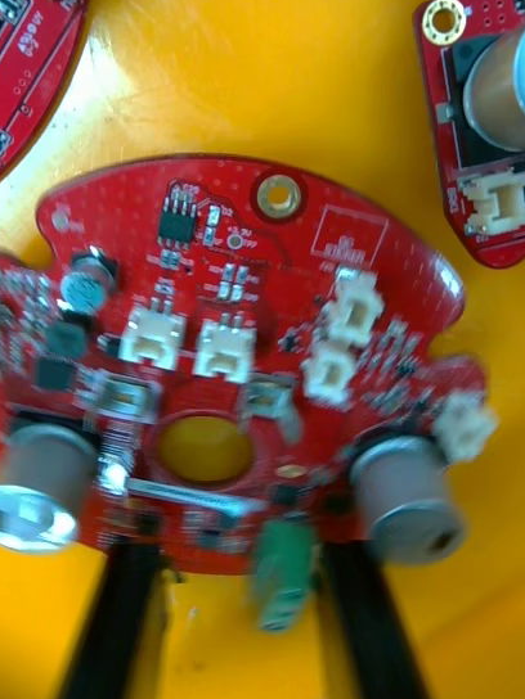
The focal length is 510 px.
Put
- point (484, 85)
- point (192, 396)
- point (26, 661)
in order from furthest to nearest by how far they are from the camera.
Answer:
point (26, 661) > point (192, 396) > point (484, 85)

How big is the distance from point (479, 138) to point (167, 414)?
0.215 feet

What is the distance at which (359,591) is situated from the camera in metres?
0.085

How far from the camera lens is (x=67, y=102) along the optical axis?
0.075m

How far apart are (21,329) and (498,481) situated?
100 millimetres

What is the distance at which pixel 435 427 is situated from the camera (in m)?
0.090

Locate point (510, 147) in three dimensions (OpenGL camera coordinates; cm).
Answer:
(3.4, 2.7, -6.8)

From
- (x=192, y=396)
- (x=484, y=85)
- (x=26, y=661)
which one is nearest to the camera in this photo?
(x=484, y=85)

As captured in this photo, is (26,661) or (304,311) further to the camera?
(26,661)

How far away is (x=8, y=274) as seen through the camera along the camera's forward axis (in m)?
0.074

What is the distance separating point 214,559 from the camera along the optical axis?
0.111 metres

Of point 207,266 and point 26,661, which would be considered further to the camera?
point 26,661

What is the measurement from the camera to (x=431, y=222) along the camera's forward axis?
3.41 inches

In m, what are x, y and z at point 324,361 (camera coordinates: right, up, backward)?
(0.009, -0.002, -0.078)

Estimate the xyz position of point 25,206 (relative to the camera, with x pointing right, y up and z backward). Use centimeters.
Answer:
(-4.0, 2.4, -8.2)

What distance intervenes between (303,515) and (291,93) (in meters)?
0.078

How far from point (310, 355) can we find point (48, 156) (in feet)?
0.175

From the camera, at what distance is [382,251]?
2.88 inches

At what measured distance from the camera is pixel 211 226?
71mm

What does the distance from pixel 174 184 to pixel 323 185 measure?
0.020 m

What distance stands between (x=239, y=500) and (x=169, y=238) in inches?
2.14

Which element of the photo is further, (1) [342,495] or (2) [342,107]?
(1) [342,495]

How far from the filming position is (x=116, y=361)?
8.2 cm
